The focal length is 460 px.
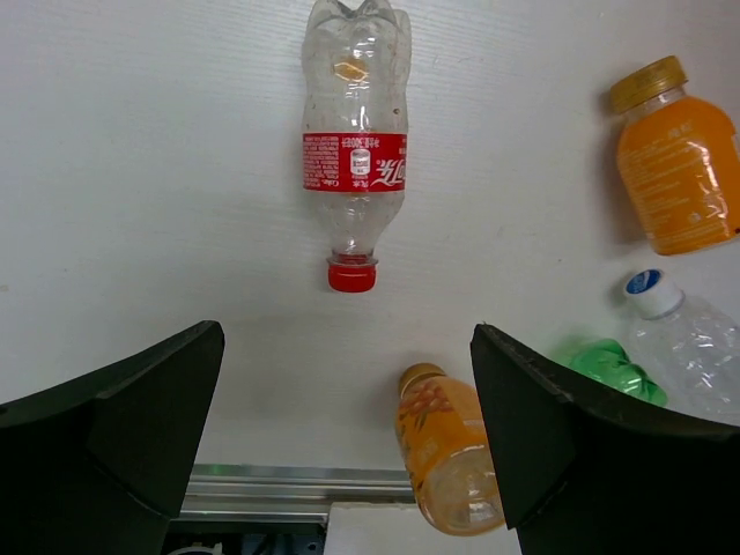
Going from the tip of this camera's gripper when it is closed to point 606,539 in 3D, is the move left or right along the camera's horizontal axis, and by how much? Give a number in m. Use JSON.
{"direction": "right", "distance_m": 0.045}

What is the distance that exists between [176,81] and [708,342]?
39.7cm

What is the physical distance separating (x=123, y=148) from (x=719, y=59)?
39.7cm

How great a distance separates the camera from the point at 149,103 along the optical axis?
0.891ft

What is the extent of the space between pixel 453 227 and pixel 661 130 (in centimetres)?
13.6

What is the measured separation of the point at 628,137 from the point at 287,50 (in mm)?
221

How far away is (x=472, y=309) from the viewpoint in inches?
13.19

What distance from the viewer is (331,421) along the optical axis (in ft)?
1.137

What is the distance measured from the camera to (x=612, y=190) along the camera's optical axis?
1.059ft

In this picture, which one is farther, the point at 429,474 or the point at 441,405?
the point at 441,405

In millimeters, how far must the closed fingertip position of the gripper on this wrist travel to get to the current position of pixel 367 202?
115

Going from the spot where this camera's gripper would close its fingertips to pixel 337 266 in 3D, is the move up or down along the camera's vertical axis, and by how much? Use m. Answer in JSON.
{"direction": "up", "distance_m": 0.026}

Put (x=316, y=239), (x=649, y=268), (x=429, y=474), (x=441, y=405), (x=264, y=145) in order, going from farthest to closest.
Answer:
(x=649, y=268) > (x=316, y=239) > (x=264, y=145) > (x=441, y=405) > (x=429, y=474)

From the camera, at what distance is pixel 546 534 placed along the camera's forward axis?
0.090m

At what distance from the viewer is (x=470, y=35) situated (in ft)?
0.928

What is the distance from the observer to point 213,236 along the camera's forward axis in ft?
0.977

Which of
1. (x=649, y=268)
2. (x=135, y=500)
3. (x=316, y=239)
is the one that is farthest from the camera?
(x=649, y=268)

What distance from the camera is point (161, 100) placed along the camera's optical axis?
272 mm

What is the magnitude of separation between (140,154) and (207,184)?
43mm

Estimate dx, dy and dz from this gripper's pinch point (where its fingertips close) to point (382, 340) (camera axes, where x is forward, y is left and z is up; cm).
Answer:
(18.3, -2.1, -2.6)

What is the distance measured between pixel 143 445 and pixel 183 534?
0.311 metres

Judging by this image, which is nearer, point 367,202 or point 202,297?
point 367,202

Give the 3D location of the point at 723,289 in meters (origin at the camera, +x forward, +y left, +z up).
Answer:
(0.357, -0.288, -0.006)

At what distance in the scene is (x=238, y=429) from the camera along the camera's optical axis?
0.339 metres

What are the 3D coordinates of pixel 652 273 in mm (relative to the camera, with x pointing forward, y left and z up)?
(318, -206, 6)

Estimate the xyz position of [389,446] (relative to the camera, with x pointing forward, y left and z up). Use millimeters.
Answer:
(359, -22, -131)
